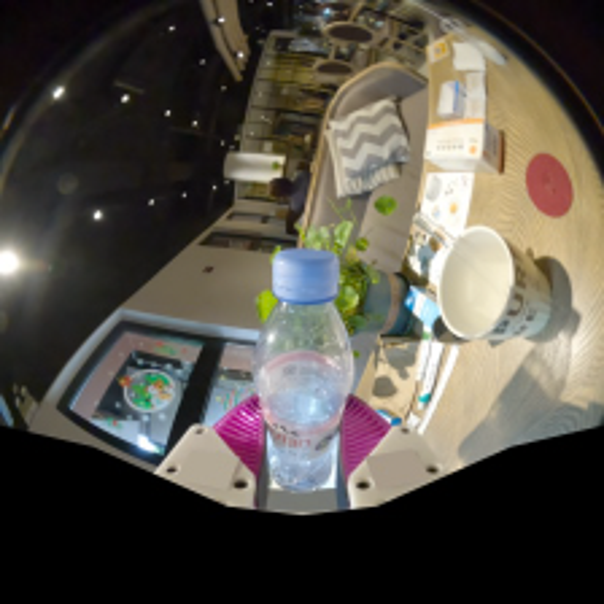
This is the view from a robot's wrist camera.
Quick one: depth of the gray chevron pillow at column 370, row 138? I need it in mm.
It's 881 millimetres away.
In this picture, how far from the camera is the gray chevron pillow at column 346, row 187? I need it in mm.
It's about 1139 millimetres away.
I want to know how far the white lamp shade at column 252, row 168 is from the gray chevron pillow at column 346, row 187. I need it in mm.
roughly 4114 millimetres
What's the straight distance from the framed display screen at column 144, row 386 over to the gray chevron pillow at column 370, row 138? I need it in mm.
It comes to 1922 millimetres.
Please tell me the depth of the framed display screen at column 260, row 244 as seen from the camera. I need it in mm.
It's 4025 millimetres away.
